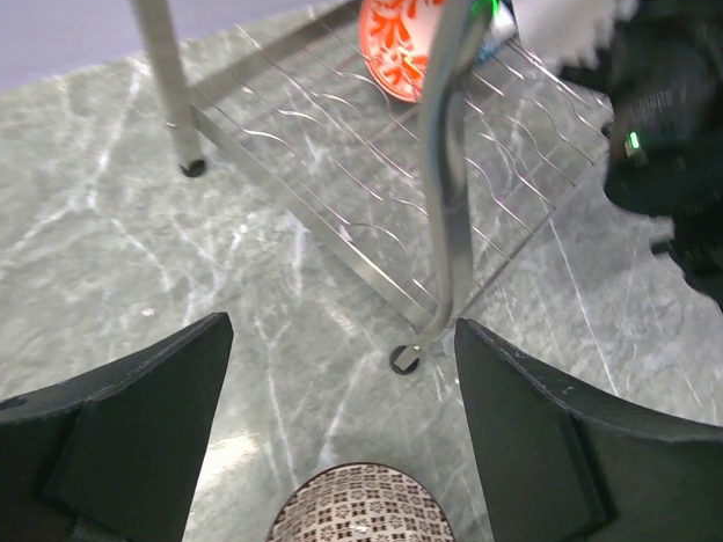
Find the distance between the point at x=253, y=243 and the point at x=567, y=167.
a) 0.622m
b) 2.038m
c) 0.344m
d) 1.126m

c

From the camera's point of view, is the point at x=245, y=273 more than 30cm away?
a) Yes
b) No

a

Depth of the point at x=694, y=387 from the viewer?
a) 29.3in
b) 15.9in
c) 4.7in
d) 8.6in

b

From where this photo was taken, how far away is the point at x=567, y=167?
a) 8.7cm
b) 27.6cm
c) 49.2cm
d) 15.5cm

c

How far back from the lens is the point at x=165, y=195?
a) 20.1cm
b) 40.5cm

b

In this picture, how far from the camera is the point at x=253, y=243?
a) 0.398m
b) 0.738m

a

